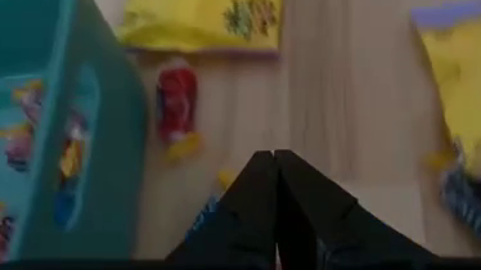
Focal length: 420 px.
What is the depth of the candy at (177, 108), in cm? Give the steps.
Actual size ≈ 1.6 cm
Opposite edges: (158, 110), (195, 108)
Size in pixels = √((195 - 158)² + (110 - 108)²) = 37 px
Distance from the camera = focal length × actual size / size in pixels = 420 × 1.6 / 37 = 18.2 cm
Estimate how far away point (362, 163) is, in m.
0.153
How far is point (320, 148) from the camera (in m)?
0.159
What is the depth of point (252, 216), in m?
0.069
